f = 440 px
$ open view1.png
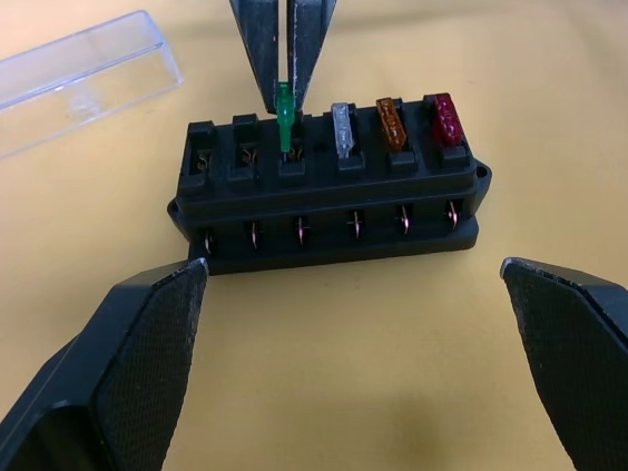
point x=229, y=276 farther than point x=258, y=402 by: 32 mm
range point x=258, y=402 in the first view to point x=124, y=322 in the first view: 62 mm
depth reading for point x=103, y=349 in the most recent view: 61 mm
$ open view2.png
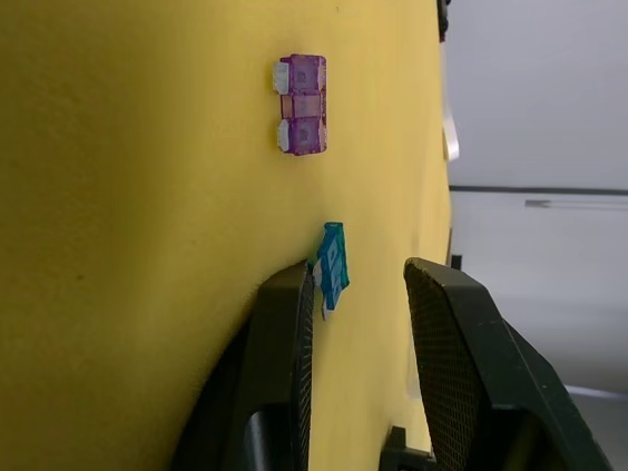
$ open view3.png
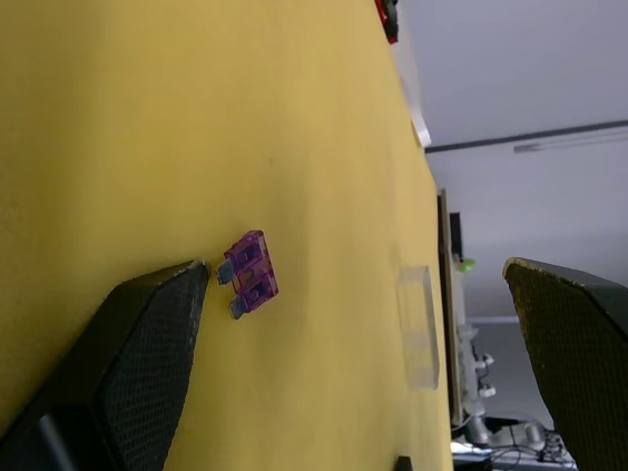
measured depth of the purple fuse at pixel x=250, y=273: 115 mm
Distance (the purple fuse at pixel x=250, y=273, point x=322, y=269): 73 mm
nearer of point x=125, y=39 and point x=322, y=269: point x=125, y=39
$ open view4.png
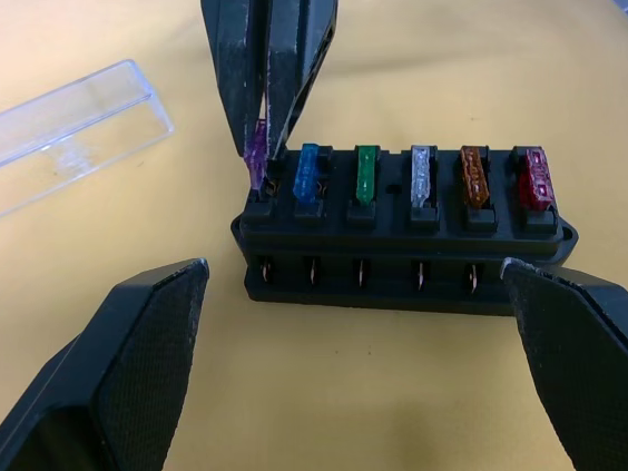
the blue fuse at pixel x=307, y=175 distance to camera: 129 mm
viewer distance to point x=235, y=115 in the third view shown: 129 mm
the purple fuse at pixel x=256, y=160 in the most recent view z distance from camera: 126 mm
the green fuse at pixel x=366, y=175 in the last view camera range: 129 mm
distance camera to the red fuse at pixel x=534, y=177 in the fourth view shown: 123 mm
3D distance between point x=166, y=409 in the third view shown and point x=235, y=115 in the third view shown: 85 mm
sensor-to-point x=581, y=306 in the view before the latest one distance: 71 mm
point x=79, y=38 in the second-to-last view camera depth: 79 mm
